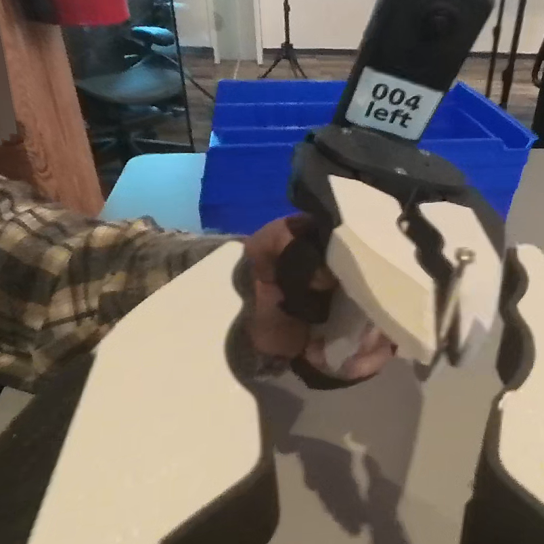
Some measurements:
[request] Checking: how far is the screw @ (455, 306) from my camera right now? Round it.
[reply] 16 centimeters
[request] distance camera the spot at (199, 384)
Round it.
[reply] 9 centimeters
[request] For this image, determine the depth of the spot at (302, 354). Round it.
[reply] 27 centimeters
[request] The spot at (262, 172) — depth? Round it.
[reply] 46 centimeters
